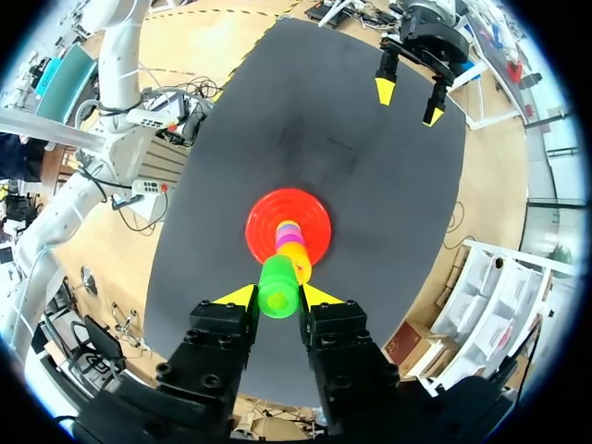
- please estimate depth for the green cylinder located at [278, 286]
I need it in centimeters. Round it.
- 10 centimeters
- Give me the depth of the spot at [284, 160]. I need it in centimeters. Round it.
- 39 centimeters
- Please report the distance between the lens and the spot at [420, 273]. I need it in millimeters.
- 400 millimeters
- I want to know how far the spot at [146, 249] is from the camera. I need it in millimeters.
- 1210 millimeters
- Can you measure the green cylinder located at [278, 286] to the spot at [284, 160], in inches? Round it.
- 13 inches
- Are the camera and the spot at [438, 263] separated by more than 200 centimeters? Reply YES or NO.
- NO
